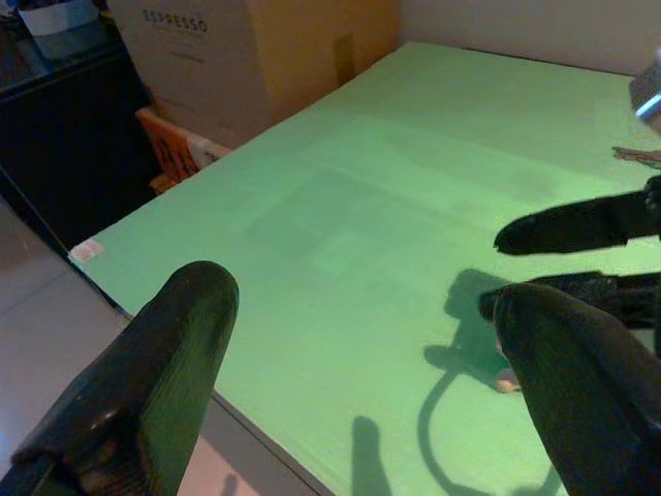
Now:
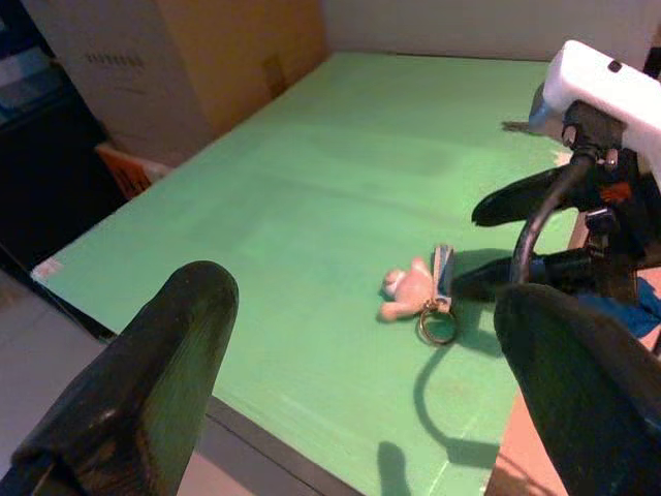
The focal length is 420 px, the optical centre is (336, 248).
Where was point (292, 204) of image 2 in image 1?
[368, 213]
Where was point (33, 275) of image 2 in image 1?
[71, 255]
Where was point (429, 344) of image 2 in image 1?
hidden
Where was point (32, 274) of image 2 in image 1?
[70, 254]
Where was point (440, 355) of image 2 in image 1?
hidden
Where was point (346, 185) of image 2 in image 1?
[430, 199]
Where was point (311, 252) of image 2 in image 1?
[393, 277]
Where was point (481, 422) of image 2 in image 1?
out of view
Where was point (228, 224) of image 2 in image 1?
[293, 227]
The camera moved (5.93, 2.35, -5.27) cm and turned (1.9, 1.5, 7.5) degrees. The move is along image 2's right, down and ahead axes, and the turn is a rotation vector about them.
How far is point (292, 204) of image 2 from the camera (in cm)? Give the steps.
Same point in image 1: (368, 213)
Lens distortion: small
Corrected for the turn = (368, 213) rotated by (-1.9, -1.5, -7.5) degrees = (353, 224)
Parallax in x = 353 - 292 = 61 px
Pixels from centre = 353 - 336 = 17 px
Depth = (focal length * move right - pixels from centre * move ahead) / parallax = (420 * 5.93 - 17 * (-5.27)) / 61 = (2490.6 - (-89.59)) / 61 = 2580.19 / 61 = 42.3 cm
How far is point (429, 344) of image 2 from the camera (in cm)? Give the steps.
Same point in image 1: hidden, so can't triangulate
Depth by eye: about 27.4 cm
